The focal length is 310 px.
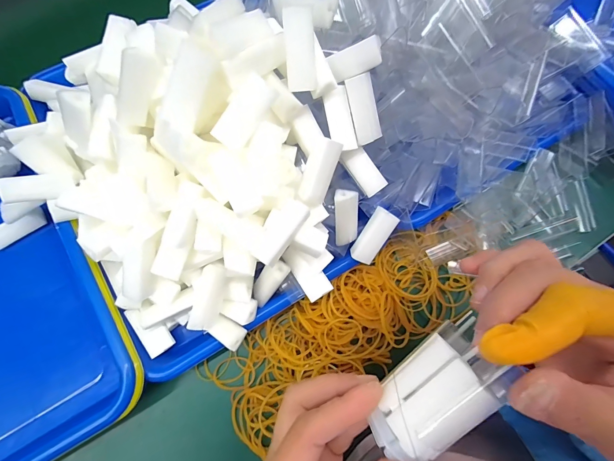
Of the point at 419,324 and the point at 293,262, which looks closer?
the point at 293,262

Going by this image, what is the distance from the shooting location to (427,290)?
0.911ft

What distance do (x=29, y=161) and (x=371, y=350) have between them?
314mm

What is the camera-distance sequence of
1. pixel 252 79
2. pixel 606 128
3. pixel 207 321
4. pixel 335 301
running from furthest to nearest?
1. pixel 606 128
2. pixel 335 301
3. pixel 207 321
4. pixel 252 79

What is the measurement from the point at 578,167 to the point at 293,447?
35.8 centimetres

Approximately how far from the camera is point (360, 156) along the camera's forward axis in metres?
0.237

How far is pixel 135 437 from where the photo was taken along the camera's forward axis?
260mm

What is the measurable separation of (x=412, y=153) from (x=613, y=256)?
52.9cm

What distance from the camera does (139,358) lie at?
24.0cm

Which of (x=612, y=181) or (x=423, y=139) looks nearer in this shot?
(x=423, y=139)

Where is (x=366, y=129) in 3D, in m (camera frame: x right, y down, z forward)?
(0.043, -0.073, 0.223)

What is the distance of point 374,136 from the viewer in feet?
0.740

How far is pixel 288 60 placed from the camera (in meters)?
0.192

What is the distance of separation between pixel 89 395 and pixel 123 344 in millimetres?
55

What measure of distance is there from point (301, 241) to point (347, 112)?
97mm

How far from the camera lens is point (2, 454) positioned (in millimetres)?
238

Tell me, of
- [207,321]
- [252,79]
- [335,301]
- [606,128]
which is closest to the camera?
[252,79]

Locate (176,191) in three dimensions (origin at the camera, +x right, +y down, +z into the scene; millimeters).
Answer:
(-89, -26, 210)

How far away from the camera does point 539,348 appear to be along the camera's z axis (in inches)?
4.69

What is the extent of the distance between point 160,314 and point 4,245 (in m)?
0.171

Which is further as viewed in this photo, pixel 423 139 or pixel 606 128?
pixel 606 128

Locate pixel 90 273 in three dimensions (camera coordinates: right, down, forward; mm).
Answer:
(-175, 35, 248)

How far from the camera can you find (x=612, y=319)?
126mm
